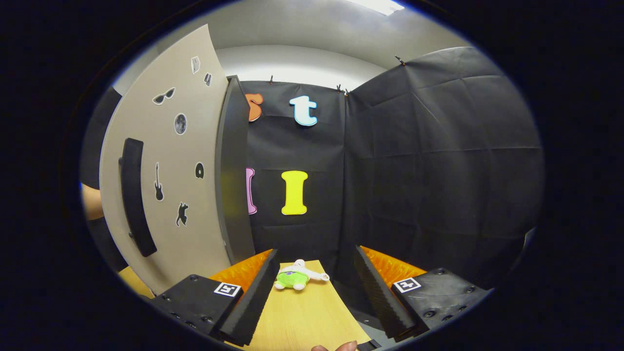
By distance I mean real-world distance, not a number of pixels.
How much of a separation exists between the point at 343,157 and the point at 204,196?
847 mm

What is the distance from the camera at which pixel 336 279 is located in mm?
955

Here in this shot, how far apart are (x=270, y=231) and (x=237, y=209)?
447 millimetres

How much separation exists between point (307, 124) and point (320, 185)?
0.429m

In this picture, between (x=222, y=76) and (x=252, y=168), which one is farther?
(x=252, y=168)

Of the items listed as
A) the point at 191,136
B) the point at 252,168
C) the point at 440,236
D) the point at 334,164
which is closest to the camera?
the point at 191,136

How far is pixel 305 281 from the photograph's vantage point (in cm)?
47.2

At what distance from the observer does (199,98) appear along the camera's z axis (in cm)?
21.5

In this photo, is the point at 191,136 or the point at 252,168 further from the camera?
the point at 252,168

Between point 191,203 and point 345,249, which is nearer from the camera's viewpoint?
point 191,203

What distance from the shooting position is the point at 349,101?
935 mm

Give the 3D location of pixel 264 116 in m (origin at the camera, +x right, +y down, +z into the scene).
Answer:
(-0.280, -0.412, 0.805)

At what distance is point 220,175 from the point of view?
0.341 meters

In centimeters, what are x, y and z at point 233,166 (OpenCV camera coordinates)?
(-25.0, -4.6, 44.5)

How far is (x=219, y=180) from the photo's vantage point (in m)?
0.340

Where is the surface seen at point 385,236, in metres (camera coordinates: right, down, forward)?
(0.346, 0.308, 0.644)

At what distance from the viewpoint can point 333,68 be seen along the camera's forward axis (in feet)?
3.290

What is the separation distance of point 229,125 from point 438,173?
72.2 cm

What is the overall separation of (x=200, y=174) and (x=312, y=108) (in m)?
0.843

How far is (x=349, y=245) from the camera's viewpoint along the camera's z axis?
2.893 ft

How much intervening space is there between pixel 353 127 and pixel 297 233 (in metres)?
0.816

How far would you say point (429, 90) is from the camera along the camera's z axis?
0.411m

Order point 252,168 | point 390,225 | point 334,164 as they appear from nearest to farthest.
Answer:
point 390,225
point 252,168
point 334,164
